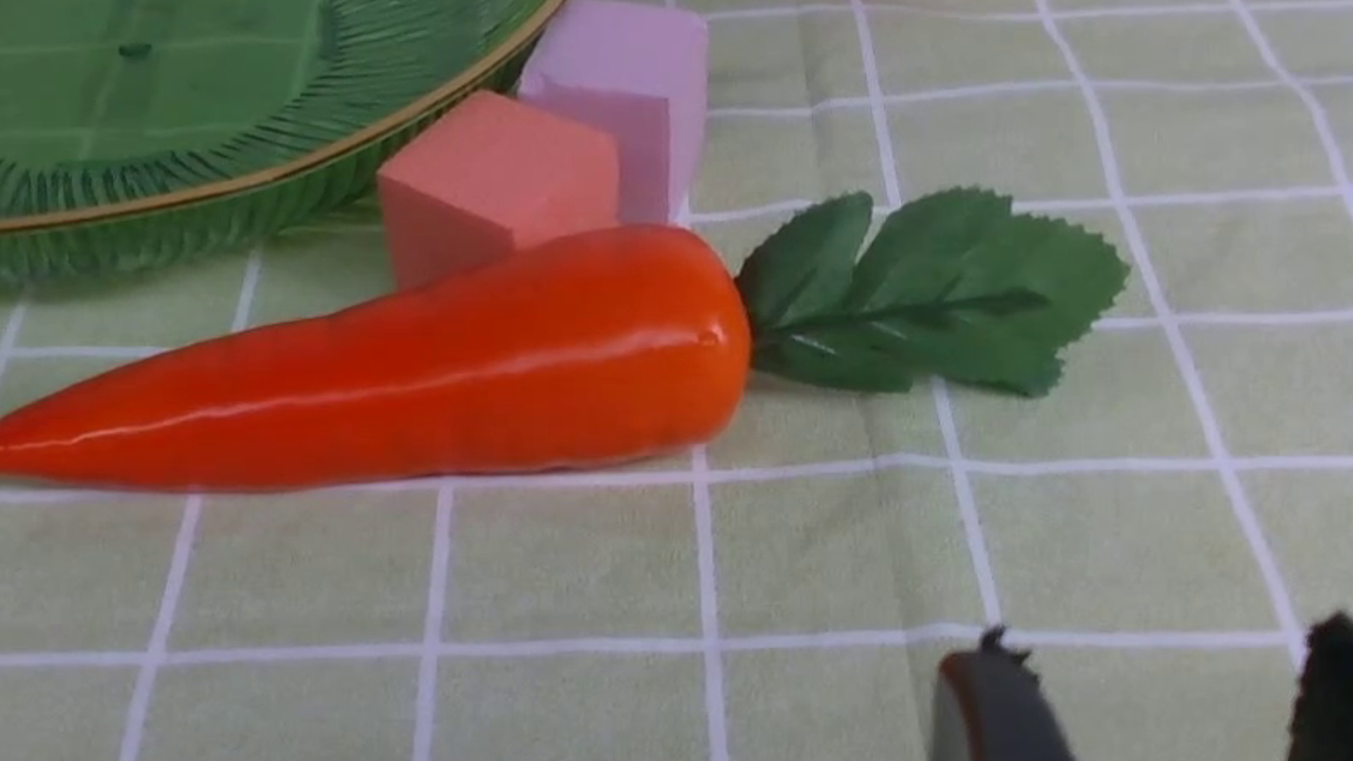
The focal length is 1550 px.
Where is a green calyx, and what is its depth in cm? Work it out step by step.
Location: (958, 302)
Edge pixels: (737, 286), (1119, 293)
Apparent size = sqrt((1119 - 737)**2 + (293 - 286)**2) = 382 px
Actual size ~ 6.6 cm
Depth = focal length * actual size / apparent size = 1550 * 6.6 / 382 = 26.8 cm
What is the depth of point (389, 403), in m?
0.28
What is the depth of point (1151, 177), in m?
0.35
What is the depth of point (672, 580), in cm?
27.4
